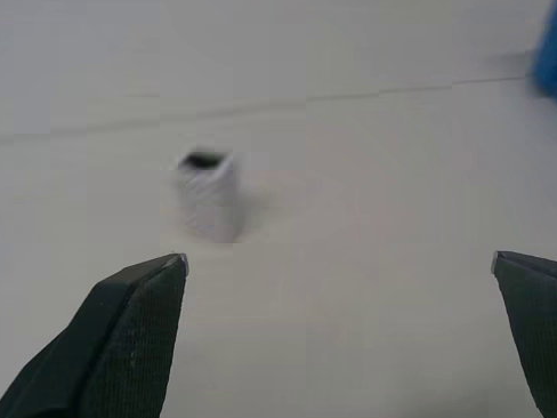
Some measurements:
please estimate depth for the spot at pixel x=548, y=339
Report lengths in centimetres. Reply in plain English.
From the lens, the spot at pixel x=548, y=339 is about 7.6 centimetres away.

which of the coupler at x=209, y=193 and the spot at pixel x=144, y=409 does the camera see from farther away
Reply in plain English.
Looking at the coupler at x=209, y=193 and the spot at pixel x=144, y=409, the one further back is the coupler at x=209, y=193.

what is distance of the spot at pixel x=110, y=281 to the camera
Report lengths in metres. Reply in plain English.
The z-distance from the camera to the spot at pixel x=110, y=281 is 0.080 metres.

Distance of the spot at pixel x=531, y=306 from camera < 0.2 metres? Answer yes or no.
Yes

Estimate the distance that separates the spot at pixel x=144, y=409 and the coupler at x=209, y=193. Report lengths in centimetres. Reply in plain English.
The direct distance between the spot at pixel x=144, y=409 and the coupler at x=209, y=193 works out to 10.0 centimetres.

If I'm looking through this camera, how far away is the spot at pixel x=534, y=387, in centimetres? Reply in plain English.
From the lens, the spot at pixel x=534, y=387 is about 8.0 centimetres away.

